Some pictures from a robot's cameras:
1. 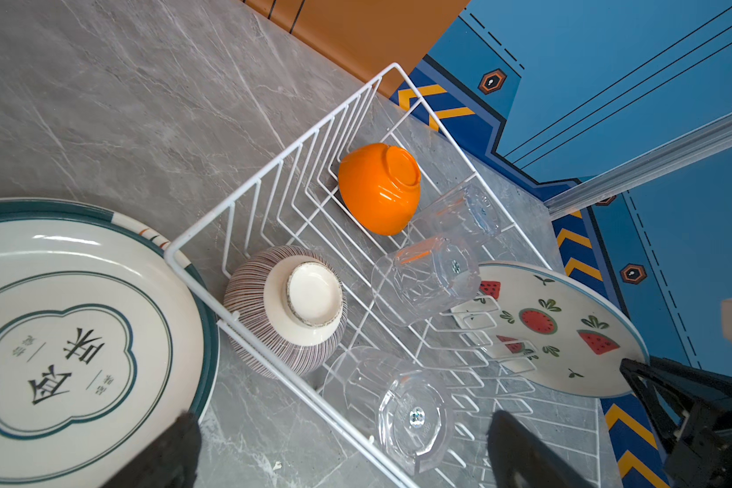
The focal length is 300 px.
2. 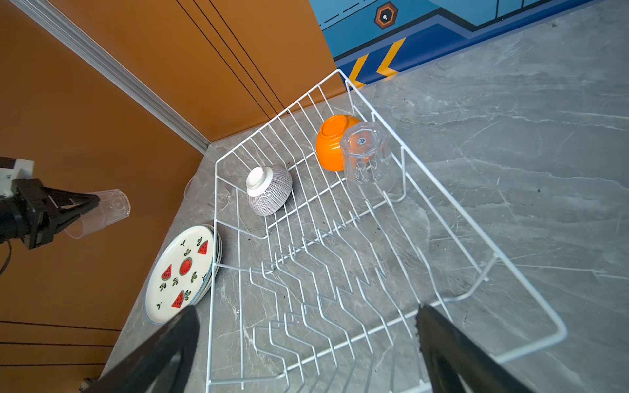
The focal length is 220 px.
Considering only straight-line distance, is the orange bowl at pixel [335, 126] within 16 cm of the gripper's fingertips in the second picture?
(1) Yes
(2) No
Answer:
2
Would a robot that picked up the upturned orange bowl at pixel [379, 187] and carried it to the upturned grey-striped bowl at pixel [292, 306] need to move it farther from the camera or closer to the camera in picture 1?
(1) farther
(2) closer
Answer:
2
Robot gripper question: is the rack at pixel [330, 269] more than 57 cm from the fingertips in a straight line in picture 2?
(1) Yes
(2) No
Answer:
2
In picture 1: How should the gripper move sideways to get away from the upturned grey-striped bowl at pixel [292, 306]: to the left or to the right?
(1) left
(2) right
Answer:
2
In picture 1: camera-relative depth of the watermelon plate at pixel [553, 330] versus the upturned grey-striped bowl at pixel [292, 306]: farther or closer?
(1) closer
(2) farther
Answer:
2
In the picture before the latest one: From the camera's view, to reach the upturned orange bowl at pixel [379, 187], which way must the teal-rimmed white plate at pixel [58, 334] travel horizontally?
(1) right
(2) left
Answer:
1
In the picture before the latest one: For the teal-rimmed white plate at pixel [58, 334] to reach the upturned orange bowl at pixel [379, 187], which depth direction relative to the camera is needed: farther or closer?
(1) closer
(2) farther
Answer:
2
